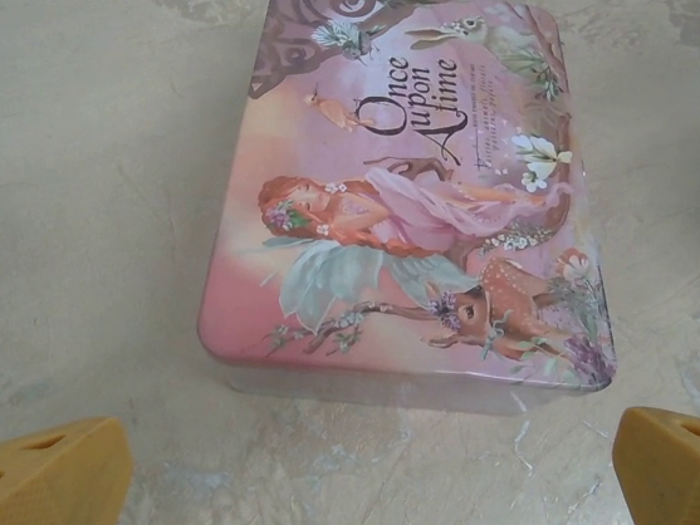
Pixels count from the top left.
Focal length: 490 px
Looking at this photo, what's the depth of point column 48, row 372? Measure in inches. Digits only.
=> 10.3
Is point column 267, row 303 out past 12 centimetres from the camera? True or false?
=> true
